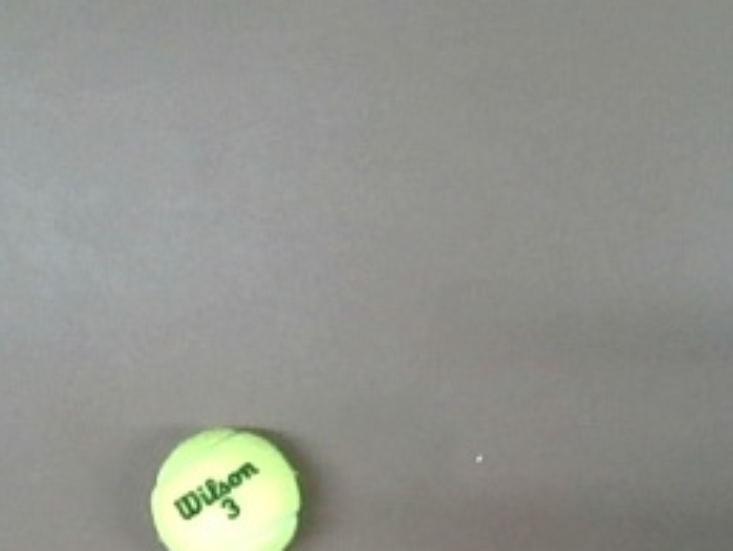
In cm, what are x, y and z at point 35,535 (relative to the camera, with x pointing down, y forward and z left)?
(13.1, 54.1, 16.9)

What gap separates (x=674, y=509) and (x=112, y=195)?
0.314 meters

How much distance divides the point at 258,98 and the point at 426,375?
15.5cm

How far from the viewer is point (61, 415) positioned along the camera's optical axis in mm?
542

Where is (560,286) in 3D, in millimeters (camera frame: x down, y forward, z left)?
(7, 541, -92)

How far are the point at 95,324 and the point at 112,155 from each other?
3.22 inches

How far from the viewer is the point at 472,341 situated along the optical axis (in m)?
0.541

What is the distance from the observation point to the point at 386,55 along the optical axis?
54.3cm

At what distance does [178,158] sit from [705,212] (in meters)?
0.251

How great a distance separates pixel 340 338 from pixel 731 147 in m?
0.202

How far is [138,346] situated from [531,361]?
0.192 metres

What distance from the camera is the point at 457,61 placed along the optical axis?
0.543 meters

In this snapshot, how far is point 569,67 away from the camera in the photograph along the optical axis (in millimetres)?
542

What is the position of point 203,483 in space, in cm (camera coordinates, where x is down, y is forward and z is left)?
(9.2, 48.2, 7.2)

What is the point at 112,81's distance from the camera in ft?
1.784

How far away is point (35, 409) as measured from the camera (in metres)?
0.542

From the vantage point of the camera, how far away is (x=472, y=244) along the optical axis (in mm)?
542

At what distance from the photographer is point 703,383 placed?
540mm
